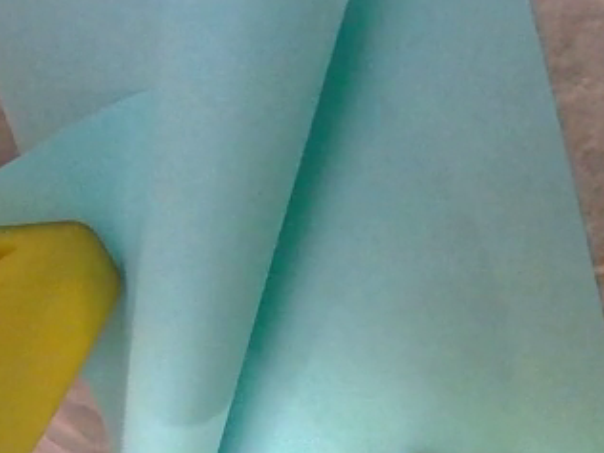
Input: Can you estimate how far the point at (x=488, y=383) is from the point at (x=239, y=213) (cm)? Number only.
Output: 3.8
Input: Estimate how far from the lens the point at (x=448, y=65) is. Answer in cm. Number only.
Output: 7.1
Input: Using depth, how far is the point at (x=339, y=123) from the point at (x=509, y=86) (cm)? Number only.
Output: 2.1
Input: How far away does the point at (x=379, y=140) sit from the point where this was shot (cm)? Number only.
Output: 8.0
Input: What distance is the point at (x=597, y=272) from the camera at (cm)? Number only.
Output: 6.8
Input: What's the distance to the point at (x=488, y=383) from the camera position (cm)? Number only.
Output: 8.0
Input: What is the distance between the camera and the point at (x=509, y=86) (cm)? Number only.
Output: 6.8
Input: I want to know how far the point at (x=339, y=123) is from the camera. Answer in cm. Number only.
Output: 8.3
